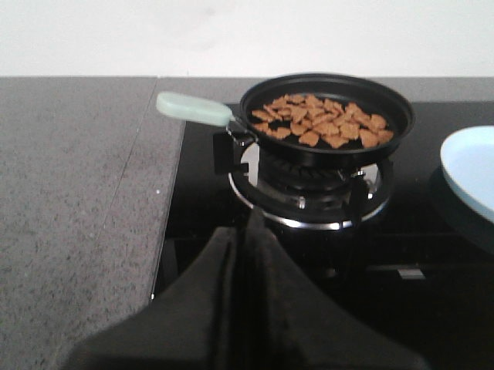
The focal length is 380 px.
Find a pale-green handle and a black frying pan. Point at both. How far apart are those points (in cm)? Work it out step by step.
Pale-green handle: pixel (174, 104), depth ≈ 30.6 cm
Black frying pan: pixel (373, 96), depth ≈ 41.2 cm
Difference in the image plane ≈ 19.7 cm
Depth difference = 41.2 - 30.6 = 10.6 cm
Straight-line distance = √(difference in the image plane² + depth difference²) = √(19.7² + 10.6²) = 22.4 cm
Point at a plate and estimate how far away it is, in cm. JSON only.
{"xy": [467, 150], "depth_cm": 43.6}
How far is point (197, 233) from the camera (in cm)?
35.2
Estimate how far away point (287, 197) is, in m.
0.374
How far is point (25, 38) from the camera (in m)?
0.599
